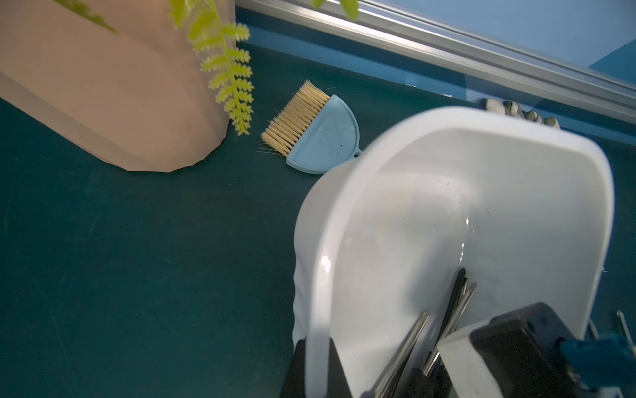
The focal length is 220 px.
Depth to the surface at x=55, y=263, please.
=> Roughly 184 mm
What's nearer the camera in this picture, the surface at x=498, y=111 or the surface at x=273, y=126?
=> The surface at x=273, y=126
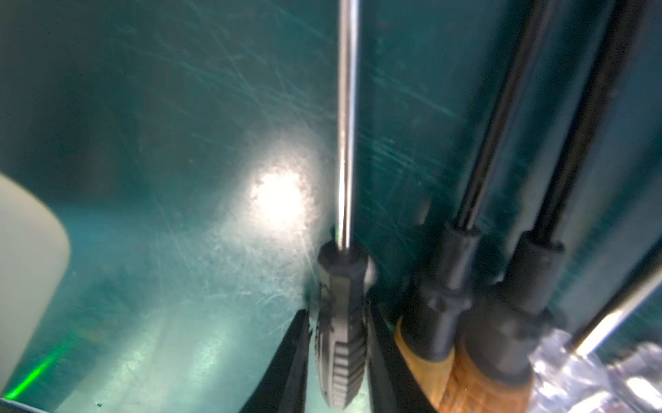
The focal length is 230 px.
Depth to the surface at x=232, y=253, please.
=> Roughly 88 mm
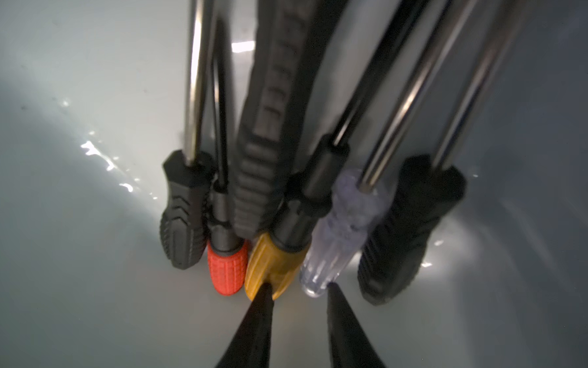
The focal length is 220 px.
Depth to the yellow screwdriver at x=273, y=271, please.
=> Roughly 98 mm
